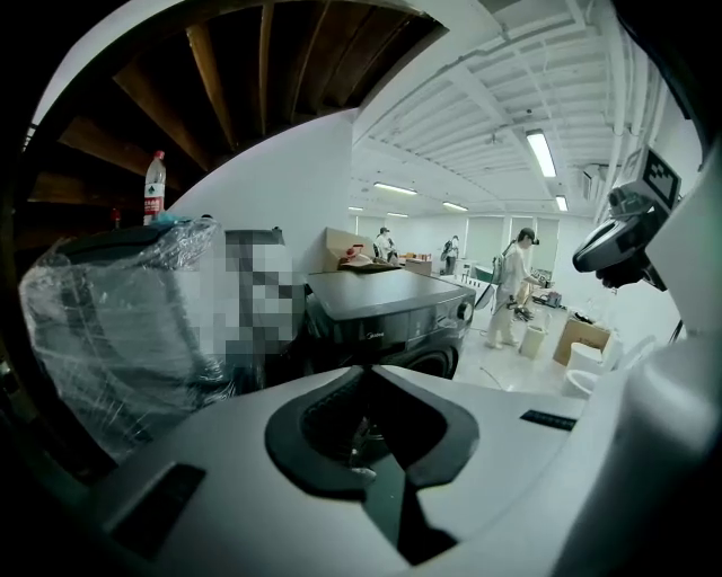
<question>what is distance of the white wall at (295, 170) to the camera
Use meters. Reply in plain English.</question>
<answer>From the viewpoint of this photo, the white wall at (295, 170) is 1.339 m away.</answer>
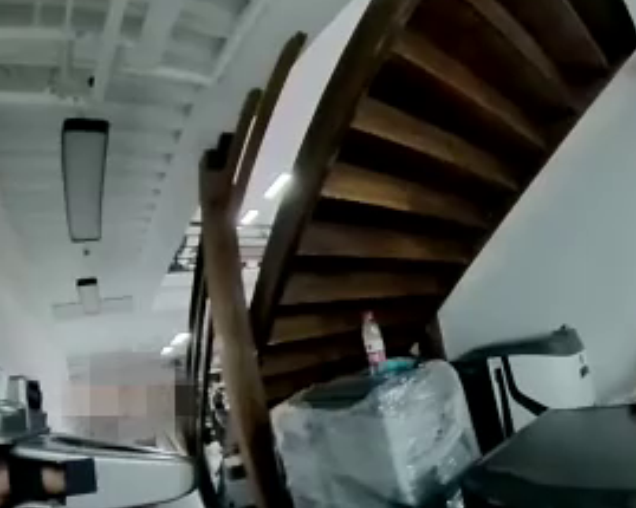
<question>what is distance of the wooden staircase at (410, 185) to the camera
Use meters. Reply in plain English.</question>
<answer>From the viewpoint of this photo, the wooden staircase at (410, 185) is 1.663 m away.</answer>
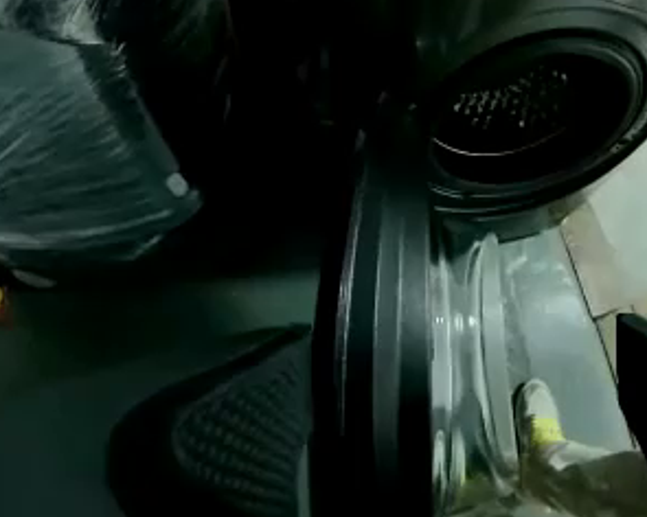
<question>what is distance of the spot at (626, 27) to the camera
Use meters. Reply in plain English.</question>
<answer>From the viewpoint of this photo, the spot at (626, 27) is 0.190 m away.</answer>
